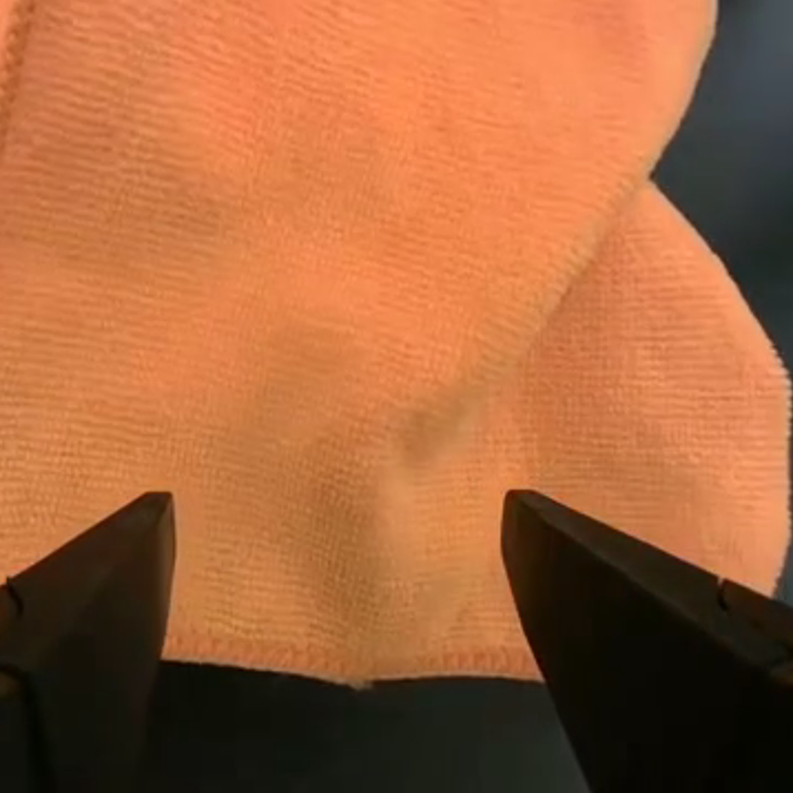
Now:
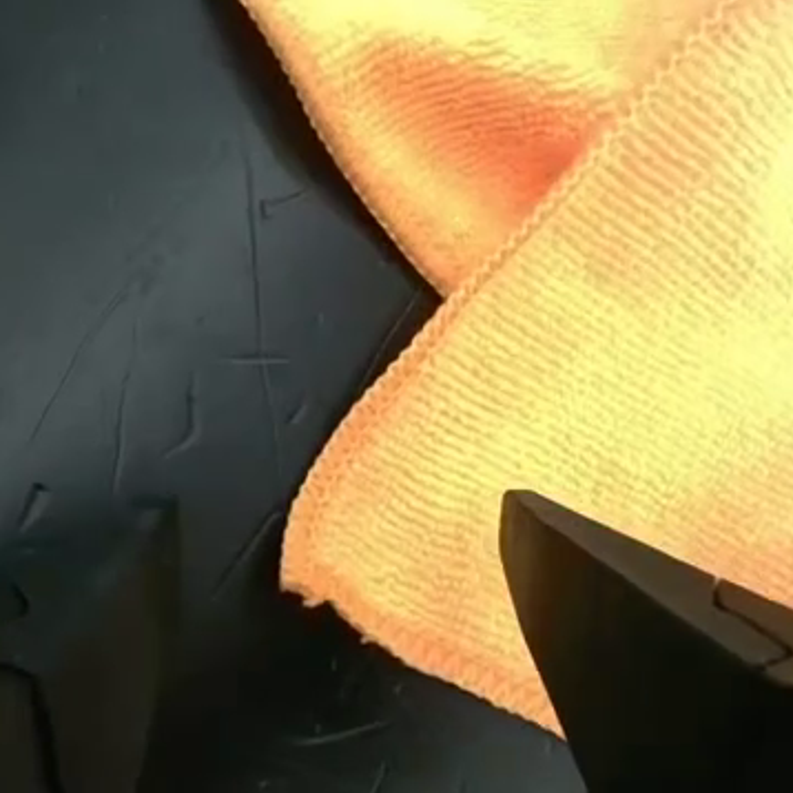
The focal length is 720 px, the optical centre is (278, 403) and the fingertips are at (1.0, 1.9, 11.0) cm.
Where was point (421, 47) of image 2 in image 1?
out of view
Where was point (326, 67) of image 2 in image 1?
out of view
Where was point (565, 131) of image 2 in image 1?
out of view
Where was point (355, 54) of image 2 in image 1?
out of view
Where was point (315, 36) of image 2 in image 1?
out of view
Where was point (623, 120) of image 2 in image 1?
[6, 122]
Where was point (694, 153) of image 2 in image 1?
[94, 132]
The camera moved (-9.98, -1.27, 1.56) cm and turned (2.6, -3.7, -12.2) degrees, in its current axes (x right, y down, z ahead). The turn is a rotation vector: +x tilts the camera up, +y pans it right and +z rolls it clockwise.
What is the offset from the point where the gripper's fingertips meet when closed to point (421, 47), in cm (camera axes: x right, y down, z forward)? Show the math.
Match in image 1: out of view, so can't triangulate
Depth by eye ≈ 12.3 cm
Right of the camera = (x - centre x) × depth / focal length = (421 - 278) × 12.3 / 720 = 2.4 cm
Down from the camera = (y - centre y) × depth / focal length = (47 - 403) × 12.3 / 720 = -6.1 cm
From the fingertips = (right, down, depth) - fingertips = (2.4, -6.1, 12.3) - (1.0, 1.9, 11.0) = (1.4, -8.0, 1.3) cm
Between the fingers? no
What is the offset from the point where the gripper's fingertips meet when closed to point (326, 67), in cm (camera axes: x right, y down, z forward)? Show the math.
Match in image 1: out of view, so can't triangulate
Depth by eye ≈ 12.2 cm
Right of the camera = (x - centre x) × depth / focal length = (326 - 278) × 12.2 / 720 = 0.8 cm
Down from the camera = (y - centre y) × depth / focal length = (67 - 403) × 12.2 / 720 = -5.7 cm
From the fingertips = (right, down, depth) - fingertips = (0.8, -5.7, 12.2) - (1.0, 1.9, 11.0) = (-0.2, -7.6, 1.2) cm
Between the fingers? no
